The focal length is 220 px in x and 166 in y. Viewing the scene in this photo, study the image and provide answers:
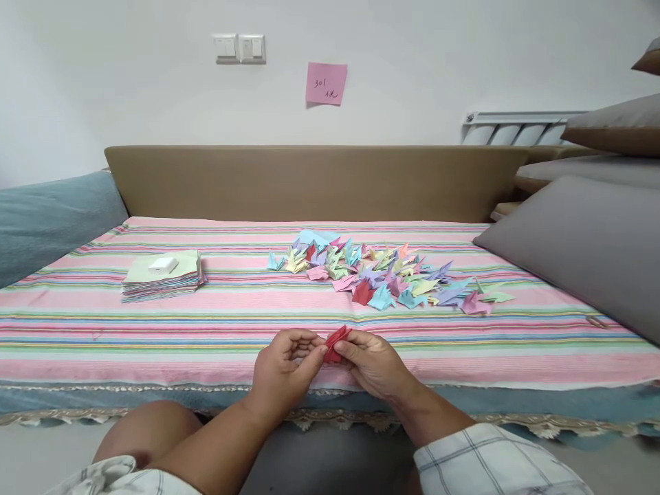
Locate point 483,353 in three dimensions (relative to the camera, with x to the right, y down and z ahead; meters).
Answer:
(0.235, 0.225, 0.396)

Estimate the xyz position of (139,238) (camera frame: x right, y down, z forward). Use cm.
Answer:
(-64.6, -3.9, 64.1)

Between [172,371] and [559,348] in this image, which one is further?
[559,348]

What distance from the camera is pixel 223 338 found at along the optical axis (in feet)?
1.133

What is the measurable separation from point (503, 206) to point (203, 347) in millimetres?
1099

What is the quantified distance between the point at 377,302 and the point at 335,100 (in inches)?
37.84

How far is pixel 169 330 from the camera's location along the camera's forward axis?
34.1 cm

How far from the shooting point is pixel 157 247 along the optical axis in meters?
0.596

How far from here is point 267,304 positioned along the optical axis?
16.67 inches

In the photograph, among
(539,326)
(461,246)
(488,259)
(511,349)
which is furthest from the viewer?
(461,246)

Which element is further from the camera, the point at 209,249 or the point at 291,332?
the point at 209,249

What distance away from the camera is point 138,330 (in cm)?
33.3

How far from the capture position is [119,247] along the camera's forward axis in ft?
1.924

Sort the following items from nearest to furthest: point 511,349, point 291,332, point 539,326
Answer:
point 291,332 < point 511,349 < point 539,326

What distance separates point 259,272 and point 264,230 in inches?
12.00

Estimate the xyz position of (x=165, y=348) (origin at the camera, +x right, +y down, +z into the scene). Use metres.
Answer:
(-0.270, 0.219, 0.315)

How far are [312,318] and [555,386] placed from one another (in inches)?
14.91

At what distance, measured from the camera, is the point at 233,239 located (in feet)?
2.242

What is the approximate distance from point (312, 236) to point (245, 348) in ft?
1.545

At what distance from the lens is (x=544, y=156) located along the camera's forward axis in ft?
3.150

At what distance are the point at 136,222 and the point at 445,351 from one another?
107.7cm

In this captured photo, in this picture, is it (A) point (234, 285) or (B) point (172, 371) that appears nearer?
(B) point (172, 371)

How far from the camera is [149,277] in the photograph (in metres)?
0.387
